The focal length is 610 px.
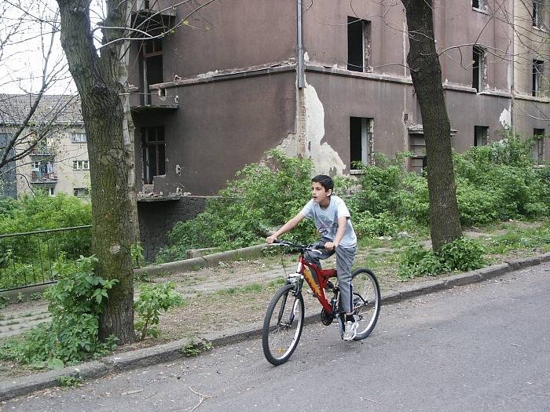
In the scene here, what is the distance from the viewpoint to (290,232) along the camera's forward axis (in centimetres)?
1390

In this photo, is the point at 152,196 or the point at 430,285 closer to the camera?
the point at 430,285

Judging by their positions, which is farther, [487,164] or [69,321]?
[487,164]

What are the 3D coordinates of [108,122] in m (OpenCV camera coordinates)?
(-1.67, -0.84, 6.07)

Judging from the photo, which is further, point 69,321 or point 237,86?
point 237,86

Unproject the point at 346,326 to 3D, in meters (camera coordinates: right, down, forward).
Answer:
(0.75, 1.27, 6.36)

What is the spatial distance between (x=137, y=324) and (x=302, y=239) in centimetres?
742

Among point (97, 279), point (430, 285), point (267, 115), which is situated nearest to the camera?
point (97, 279)

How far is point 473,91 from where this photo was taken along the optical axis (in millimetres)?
23281

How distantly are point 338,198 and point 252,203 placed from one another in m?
9.03

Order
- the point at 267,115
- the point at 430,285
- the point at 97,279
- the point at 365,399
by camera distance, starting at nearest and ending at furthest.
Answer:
the point at 365,399, the point at 97,279, the point at 430,285, the point at 267,115

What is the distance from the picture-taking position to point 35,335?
619cm

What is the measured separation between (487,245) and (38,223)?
10.3 metres

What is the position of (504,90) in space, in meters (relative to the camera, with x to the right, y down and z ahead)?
(9.57, -4.83, 25.30)

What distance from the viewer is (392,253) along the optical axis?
1280 cm

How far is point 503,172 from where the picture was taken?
1847 cm

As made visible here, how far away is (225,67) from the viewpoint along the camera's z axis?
1869 centimetres

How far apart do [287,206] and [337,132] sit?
4.22 metres

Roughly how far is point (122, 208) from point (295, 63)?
11.8 metres

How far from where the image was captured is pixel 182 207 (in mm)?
20141

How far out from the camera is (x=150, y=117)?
2114 centimetres

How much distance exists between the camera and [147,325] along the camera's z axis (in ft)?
21.7

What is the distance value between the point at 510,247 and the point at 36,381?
9994 mm
